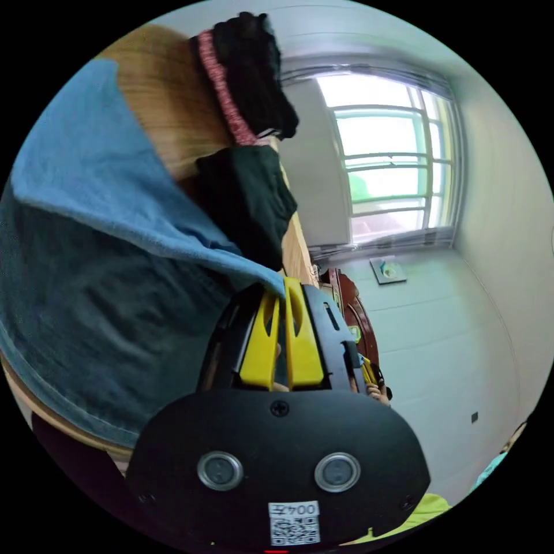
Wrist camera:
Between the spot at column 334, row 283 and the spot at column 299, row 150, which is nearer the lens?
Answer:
the spot at column 299, row 150
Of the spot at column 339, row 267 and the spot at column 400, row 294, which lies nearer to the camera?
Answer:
the spot at column 400, row 294
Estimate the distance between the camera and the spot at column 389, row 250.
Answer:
292 centimeters
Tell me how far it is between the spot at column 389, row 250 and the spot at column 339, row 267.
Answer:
117 centimeters
